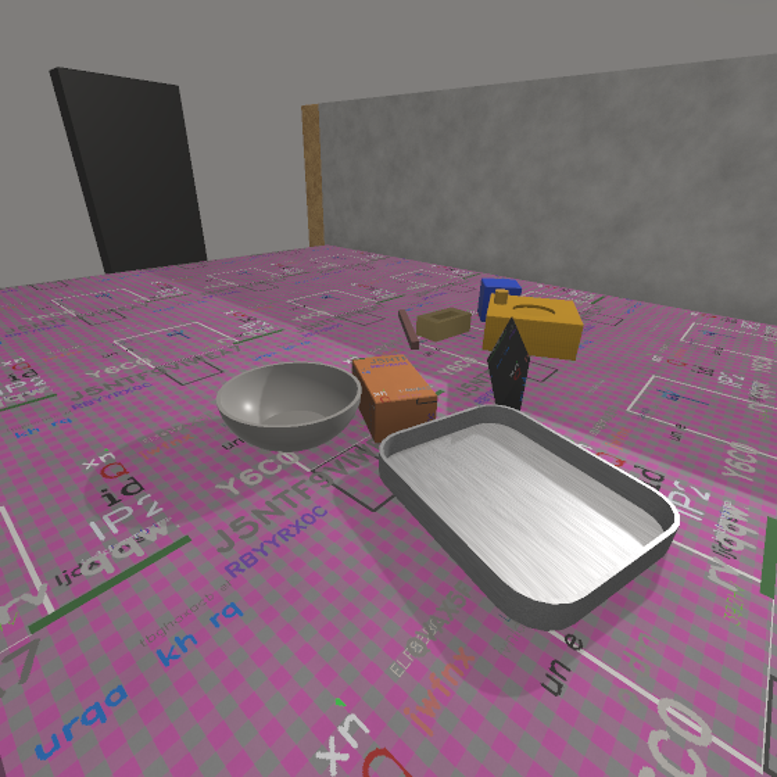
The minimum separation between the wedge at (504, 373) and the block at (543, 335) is 0.027 m.
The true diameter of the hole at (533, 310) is 0.052 m.
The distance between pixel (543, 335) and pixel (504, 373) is 0.120 m.
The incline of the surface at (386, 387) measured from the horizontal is 0 deg.
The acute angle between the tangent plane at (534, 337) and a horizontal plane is 90 deg.
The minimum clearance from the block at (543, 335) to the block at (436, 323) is 0.021 m.
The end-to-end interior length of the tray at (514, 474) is 0.157 m.
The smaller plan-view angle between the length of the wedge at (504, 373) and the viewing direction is 7 deg.
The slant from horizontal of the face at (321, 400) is 45 deg.
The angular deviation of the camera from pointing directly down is 63 deg.
